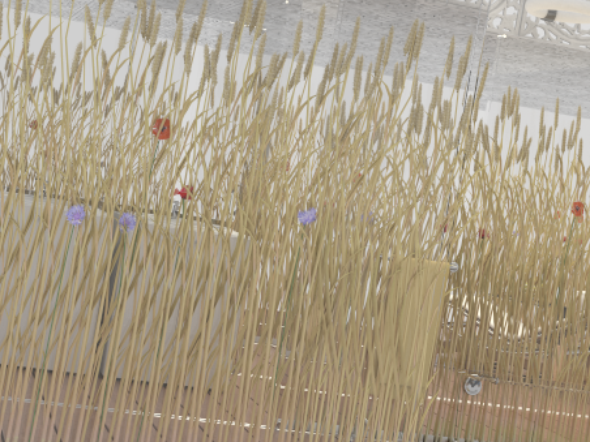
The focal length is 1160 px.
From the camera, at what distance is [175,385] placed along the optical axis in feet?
12.5

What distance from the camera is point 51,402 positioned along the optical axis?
12.1ft

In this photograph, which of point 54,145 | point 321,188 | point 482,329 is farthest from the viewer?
point 482,329

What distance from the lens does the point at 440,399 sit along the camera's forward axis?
5.48m

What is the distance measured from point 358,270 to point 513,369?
1.89m

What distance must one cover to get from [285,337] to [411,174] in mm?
705

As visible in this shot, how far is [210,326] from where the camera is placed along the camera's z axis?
382cm

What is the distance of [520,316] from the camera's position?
5.57 meters

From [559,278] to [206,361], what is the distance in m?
2.38

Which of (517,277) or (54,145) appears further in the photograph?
(517,277)

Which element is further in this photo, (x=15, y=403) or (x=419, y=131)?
(x=419, y=131)

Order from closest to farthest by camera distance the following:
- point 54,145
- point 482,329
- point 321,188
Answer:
point 54,145, point 321,188, point 482,329

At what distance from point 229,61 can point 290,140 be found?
1.09 ft

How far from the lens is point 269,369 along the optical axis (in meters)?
3.89

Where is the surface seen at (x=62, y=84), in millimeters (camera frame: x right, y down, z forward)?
(-735, -432, 3603)

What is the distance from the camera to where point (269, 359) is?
3.89m

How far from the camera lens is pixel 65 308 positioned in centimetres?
367

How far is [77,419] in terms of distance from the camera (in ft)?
12.2

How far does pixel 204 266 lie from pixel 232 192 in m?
0.26

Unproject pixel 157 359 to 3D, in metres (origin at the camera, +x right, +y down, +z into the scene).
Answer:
(-0.45, 0.45, 3.77)

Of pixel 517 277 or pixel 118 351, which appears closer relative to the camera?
pixel 118 351

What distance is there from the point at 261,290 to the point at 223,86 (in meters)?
0.69

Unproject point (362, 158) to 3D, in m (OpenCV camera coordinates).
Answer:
(0.23, -0.21, 3.93)
